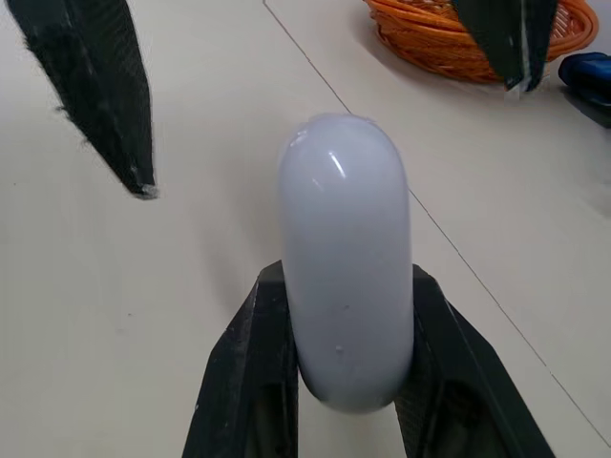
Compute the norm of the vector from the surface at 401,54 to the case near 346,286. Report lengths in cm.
Roughly 45.7 cm.
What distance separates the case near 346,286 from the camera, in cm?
Roughly 6.0 cm.
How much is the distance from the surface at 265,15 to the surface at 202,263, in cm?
Roughly 38.5 cm.
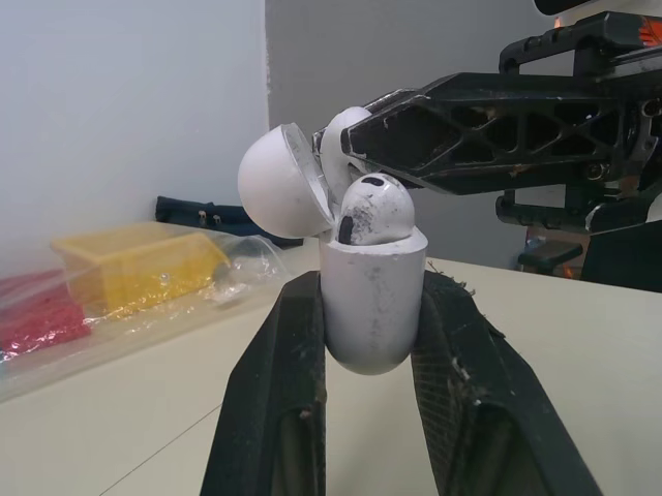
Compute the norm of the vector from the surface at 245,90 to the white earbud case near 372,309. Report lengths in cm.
Roughly 83.7 cm.
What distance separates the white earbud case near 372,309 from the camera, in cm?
Roughly 7.3 cm.
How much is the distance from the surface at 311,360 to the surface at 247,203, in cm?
Roughly 3.5 cm.
